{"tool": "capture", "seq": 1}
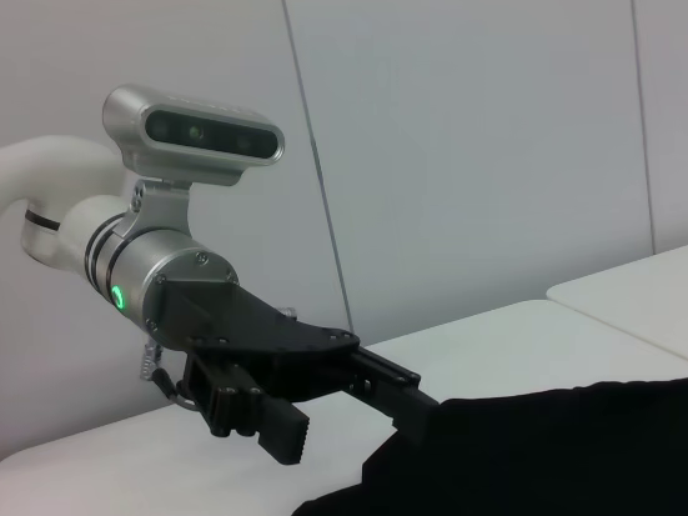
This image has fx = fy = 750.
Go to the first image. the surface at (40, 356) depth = 79.7 cm.
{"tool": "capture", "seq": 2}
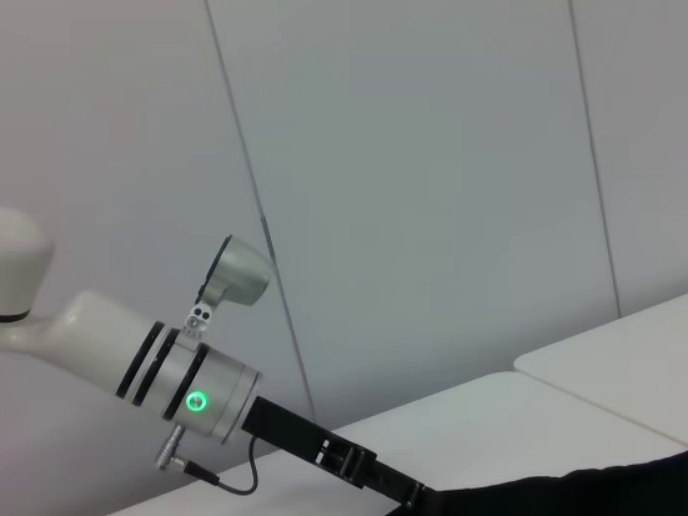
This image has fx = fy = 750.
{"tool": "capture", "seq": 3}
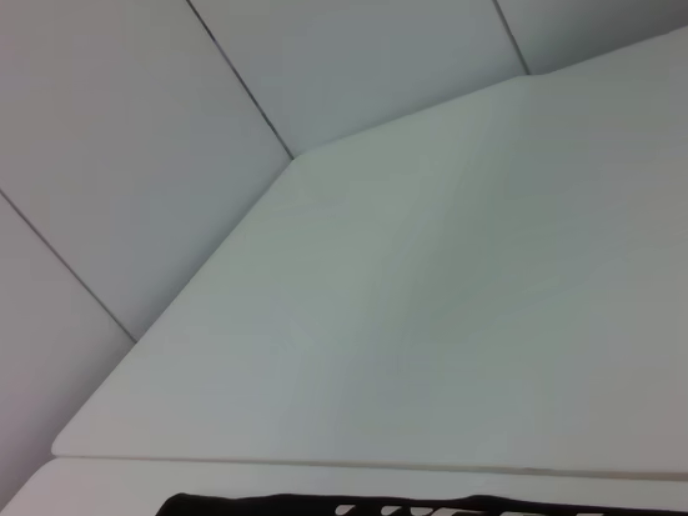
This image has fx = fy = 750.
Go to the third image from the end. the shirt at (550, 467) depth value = 51.1 cm.
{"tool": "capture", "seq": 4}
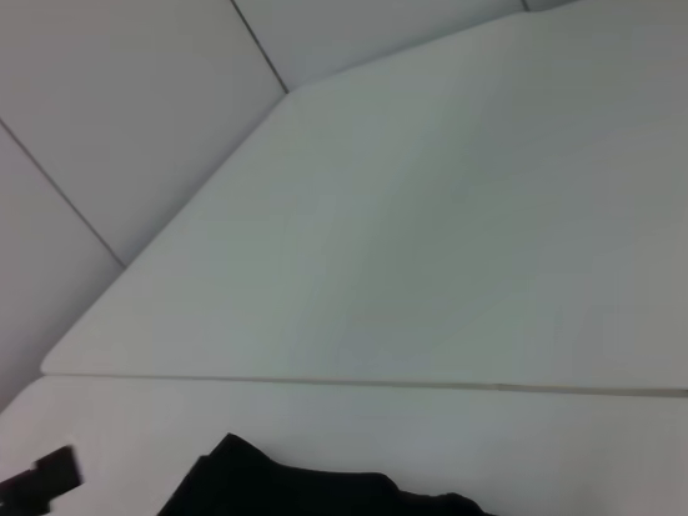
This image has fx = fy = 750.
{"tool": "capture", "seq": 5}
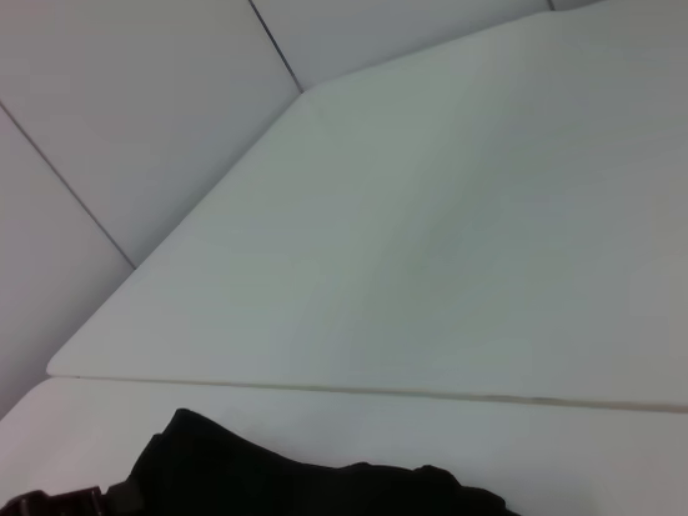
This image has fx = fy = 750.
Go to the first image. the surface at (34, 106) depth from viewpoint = 73.9 cm.
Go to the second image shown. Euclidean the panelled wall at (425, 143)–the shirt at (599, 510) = 43.8 cm.
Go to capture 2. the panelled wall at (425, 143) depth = 83.0 cm.
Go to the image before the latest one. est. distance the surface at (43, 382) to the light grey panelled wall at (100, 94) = 37.6 cm.
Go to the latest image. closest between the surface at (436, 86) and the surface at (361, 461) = The surface at (361, 461).
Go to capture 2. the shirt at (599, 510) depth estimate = 52.3 cm.
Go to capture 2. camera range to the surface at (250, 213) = 78.3 cm.
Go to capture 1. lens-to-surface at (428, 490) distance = 51.8 cm.
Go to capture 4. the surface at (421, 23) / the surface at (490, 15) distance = 9.6 cm.
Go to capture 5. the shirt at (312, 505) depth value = 43.7 cm.
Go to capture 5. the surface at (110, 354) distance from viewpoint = 78.5 cm.
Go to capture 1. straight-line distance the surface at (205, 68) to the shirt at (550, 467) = 50.8 cm.
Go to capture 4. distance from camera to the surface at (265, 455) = 52.0 cm.
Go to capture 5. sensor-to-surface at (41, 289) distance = 89.1 cm.
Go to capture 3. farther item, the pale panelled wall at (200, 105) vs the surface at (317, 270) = The pale panelled wall at (200, 105).
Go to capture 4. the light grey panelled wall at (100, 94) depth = 98.0 cm.
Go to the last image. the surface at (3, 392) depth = 85.7 cm.
